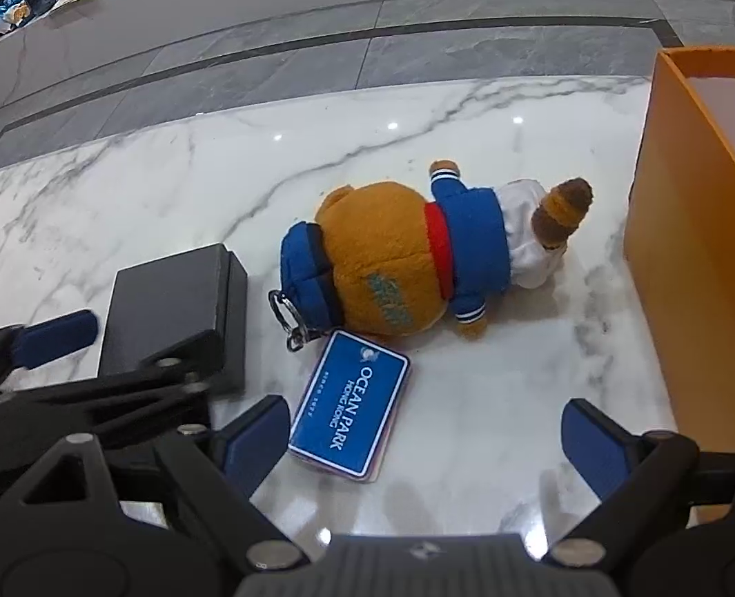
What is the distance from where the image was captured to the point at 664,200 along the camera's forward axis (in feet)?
0.573

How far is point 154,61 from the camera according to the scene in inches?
58.06

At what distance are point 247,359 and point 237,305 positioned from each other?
1.10 inches

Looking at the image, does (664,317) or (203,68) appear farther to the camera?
(203,68)

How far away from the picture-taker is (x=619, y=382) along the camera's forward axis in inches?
8.12

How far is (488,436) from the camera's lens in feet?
0.686

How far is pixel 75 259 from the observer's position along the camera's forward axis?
34.4 centimetres

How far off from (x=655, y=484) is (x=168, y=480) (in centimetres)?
8.1

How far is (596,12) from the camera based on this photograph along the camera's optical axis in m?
1.097

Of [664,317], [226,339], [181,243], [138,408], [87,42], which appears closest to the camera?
[138,408]

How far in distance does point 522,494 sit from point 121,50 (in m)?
1.896

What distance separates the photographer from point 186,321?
240mm

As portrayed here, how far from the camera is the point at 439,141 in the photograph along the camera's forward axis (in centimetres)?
31.8

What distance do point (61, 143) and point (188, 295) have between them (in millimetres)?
1478

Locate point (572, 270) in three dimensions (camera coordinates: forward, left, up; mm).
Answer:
(243, -101, 13)

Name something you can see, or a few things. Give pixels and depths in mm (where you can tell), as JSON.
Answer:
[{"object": "key ring", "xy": [292, 318]}, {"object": "plush bear", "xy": [430, 259], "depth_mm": 211}, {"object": "blue Ocean Park tag", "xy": [350, 415], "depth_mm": 218}, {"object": "orange storage box", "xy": [733, 287], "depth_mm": 126}]

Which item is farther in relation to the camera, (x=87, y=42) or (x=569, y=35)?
(x=87, y=42)

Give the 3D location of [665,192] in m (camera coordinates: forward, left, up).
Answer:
(0.172, -0.113, 0.040)
